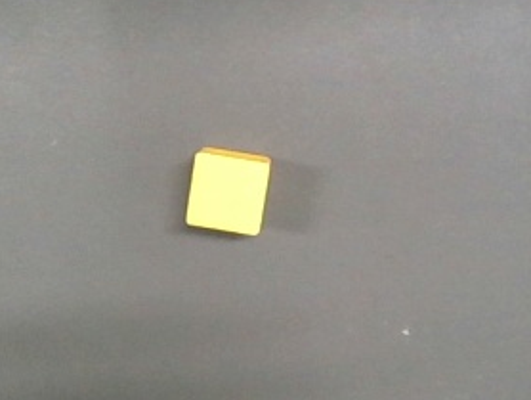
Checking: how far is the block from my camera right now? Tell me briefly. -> The distance from the camera to the block is 500 mm.
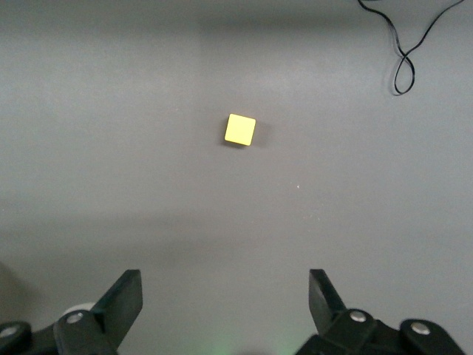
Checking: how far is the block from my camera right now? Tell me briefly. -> The distance from the camera to the block is 541 mm.
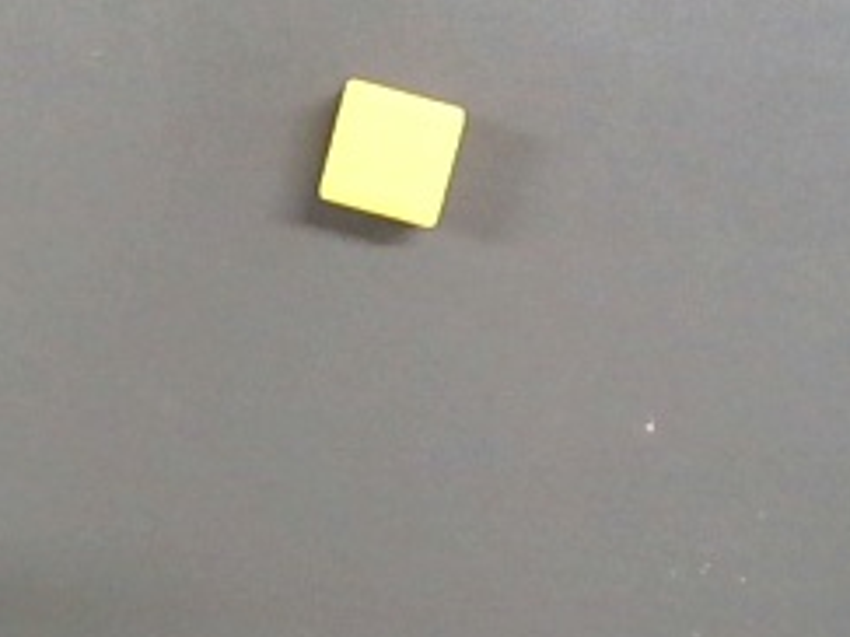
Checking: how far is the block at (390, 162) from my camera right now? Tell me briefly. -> The distance from the camera to the block at (390, 162) is 553 mm.
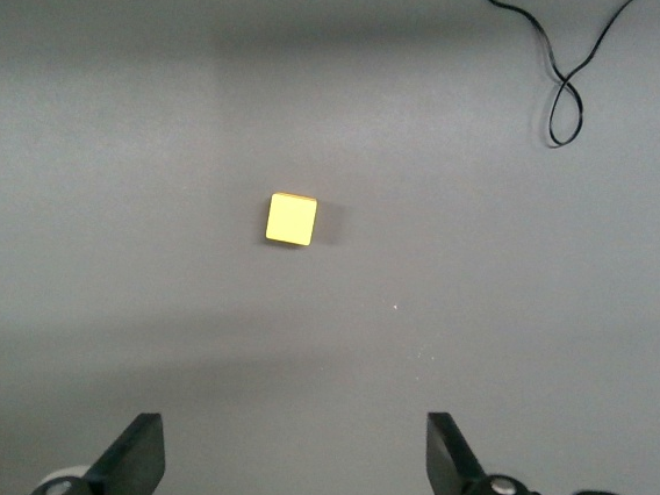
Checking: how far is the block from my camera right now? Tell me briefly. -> The distance from the camera to the block is 500 mm.
